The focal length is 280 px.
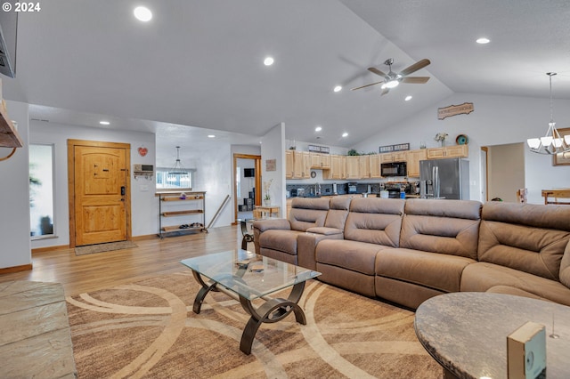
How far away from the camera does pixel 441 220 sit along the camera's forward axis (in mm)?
2943

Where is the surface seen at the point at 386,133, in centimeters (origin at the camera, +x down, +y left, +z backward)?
(-169, -307, -863)

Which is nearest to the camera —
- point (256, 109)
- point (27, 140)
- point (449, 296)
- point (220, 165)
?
point (449, 296)

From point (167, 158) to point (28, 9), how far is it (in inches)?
288

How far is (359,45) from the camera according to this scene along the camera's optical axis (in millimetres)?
4570

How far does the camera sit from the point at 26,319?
112cm

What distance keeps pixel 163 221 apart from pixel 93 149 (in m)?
2.15

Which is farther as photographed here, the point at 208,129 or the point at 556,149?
the point at 208,129

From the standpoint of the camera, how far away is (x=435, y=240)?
114 inches

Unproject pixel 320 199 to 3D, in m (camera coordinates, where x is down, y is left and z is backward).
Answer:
(0.16, -0.54, -4.34)

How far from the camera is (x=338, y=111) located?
6805 millimetres

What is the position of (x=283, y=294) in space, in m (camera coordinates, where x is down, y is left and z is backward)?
(1.12, 0.01, -3.01)

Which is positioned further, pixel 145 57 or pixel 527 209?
pixel 145 57

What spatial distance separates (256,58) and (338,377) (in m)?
4.11

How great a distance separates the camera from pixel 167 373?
1.80 meters

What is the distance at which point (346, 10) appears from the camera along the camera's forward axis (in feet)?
12.3

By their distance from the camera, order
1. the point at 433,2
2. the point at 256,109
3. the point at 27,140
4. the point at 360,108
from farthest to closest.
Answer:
1. the point at 360,108
2. the point at 256,109
3. the point at 27,140
4. the point at 433,2

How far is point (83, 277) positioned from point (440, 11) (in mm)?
5331

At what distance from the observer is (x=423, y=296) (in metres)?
2.48

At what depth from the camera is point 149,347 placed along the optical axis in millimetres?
2092

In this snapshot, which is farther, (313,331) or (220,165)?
(220,165)

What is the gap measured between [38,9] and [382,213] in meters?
4.32

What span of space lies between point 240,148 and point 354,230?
5.83 m
